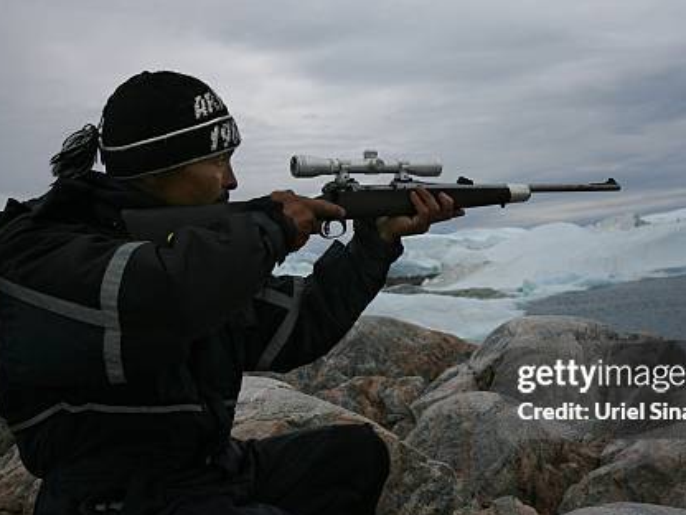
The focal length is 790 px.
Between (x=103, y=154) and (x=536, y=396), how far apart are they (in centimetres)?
794

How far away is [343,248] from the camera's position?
411cm

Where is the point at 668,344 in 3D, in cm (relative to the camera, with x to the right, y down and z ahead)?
(499, 132, 1167)

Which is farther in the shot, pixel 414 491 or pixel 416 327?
pixel 416 327

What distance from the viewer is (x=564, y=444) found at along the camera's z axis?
857 cm

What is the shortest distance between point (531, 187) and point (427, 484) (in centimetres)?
215

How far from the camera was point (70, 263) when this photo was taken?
9.03ft

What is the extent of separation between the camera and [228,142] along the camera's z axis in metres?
3.39

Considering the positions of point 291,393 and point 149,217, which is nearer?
point 149,217

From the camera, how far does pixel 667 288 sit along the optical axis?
5935 centimetres

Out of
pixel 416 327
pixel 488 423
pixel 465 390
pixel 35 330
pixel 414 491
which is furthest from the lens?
pixel 416 327

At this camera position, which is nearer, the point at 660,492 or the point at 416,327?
the point at 660,492

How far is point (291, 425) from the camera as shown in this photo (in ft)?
18.7

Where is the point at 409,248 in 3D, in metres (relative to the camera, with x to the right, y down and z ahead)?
(5.20, -0.70, 60.97)

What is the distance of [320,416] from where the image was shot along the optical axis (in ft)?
19.0

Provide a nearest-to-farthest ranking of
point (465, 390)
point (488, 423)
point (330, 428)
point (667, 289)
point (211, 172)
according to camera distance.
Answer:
point (211, 172) → point (330, 428) → point (488, 423) → point (465, 390) → point (667, 289)

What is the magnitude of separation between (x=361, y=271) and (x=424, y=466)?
1.79 meters

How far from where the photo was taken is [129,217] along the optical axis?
3.01 metres

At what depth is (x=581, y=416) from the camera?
9981 mm

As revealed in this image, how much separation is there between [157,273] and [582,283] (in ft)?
171

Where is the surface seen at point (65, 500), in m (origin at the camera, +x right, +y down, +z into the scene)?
(-1.10, 0.97, 3.19)

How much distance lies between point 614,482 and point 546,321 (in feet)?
15.7

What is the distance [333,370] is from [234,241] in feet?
33.7
